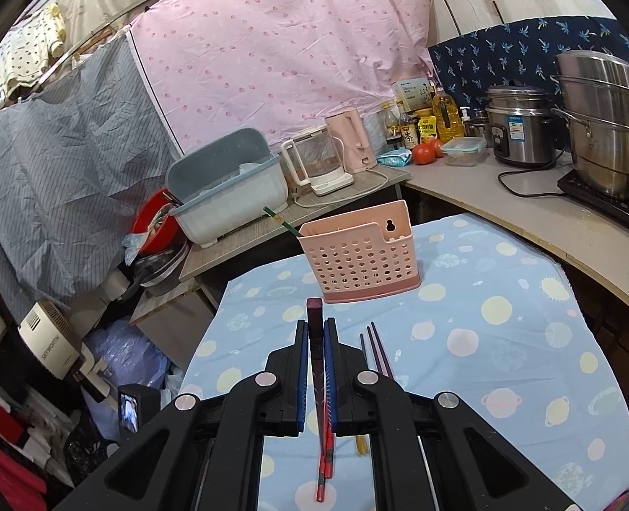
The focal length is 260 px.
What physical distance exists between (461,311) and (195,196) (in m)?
0.96

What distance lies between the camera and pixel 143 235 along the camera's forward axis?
0.86 meters

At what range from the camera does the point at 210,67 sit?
0.77 meters

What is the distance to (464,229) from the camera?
1.724 feet

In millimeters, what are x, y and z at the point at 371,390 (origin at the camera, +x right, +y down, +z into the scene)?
(16, 39, 67)

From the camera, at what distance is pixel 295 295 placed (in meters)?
0.54

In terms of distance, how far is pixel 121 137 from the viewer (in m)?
0.77

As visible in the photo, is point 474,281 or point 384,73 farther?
point 384,73

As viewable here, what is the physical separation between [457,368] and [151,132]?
1.19 m

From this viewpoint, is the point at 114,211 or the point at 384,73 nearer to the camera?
the point at 114,211

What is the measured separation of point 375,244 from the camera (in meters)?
0.40

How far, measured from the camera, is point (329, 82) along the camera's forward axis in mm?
927

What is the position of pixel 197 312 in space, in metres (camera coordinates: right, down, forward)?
(-0.421, 0.201, 0.850)

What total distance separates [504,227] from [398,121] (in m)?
0.79

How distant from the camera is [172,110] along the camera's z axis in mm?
803

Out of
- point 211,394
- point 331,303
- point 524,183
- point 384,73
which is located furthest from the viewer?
point 384,73

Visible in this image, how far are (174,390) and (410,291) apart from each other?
3.366ft
